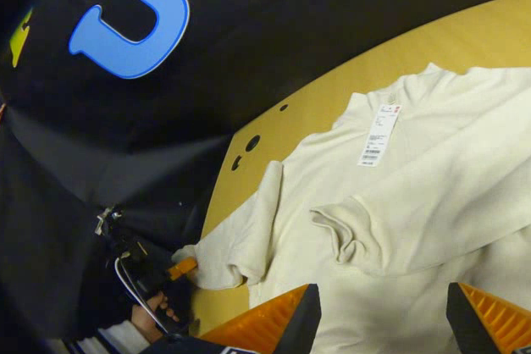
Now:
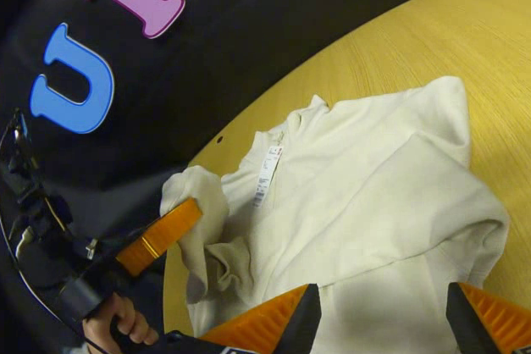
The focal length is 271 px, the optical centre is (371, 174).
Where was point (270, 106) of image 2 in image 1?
[358, 74]
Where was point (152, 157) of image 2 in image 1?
[197, 118]
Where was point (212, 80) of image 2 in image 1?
[295, 39]
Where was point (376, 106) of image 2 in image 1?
[511, 75]
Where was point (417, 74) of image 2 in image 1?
out of view
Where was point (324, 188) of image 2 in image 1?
[484, 138]
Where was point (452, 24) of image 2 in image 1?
out of view
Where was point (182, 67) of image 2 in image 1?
[267, 19]
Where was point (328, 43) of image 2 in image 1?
[419, 25]
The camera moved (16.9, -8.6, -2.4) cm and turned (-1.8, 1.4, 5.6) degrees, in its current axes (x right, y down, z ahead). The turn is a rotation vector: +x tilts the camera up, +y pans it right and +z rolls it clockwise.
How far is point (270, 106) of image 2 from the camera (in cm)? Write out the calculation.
Match in image 1: (358, 74)
Lens distortion: too large to triangulate
Depth ≈ 59.0 cm
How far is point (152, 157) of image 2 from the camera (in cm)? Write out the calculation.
Match in image 1: (197, 118)
Lens distortion: too large to triangulate
Depth ≈ 65.5 cm
